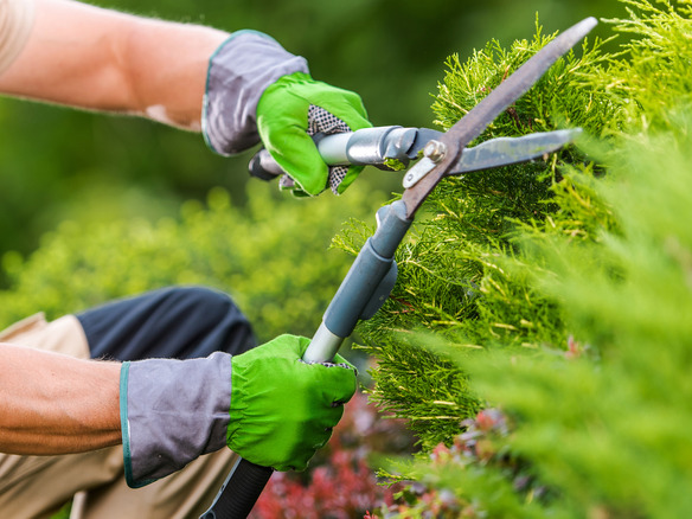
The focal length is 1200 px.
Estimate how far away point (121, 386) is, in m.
1.043
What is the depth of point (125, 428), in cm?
103.9
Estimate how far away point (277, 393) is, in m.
1.048
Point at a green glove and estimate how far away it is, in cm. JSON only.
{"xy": [231, 409], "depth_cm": 106.0}
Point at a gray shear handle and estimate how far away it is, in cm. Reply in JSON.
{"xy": [356, 149], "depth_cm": 112.6}
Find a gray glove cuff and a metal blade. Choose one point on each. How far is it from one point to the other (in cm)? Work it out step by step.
Gray glove cuff: pixel (172, 414), depth ≈ 104.2 cm
Metal blade: pixel (491, 110), depth ≈ 97.2 cm
Difference in the image plane ≈ 37.0 cm
Depth difference = 104.2 − 97.2 = 7.0 cm
Distance = √(difference in the image plane² + depth difference²) = √(37.0² + 7.0²) = 37.7 cm
